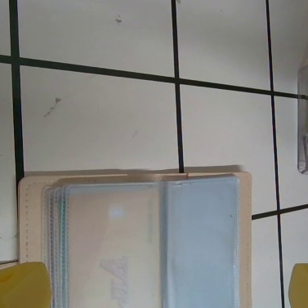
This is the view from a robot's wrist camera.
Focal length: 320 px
Input: is the light blue card seen at (201, 252) on the gripper's right side
Answer yes or no.
Output: Yes
Input: How far must I push the gripper forward so the fingertips line up with the light blue card seen at (201, 252)?
Output: 0.093 m
